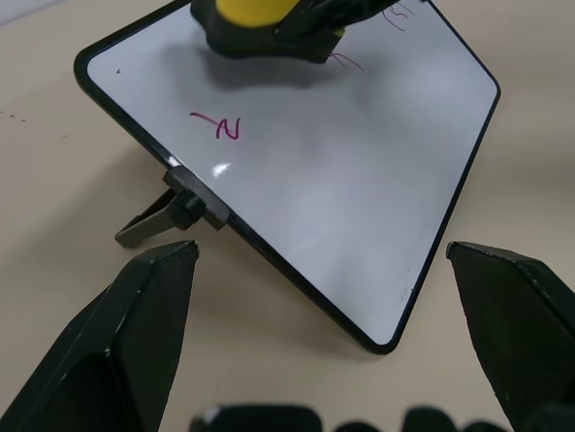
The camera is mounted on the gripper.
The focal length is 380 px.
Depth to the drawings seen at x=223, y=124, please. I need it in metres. 0.188
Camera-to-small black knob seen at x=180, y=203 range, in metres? 0.166
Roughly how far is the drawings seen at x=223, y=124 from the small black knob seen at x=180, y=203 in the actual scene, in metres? 0.047
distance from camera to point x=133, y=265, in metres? 0.076
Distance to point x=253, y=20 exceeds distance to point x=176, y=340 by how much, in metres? 0.081
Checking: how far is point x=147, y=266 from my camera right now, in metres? 0.075
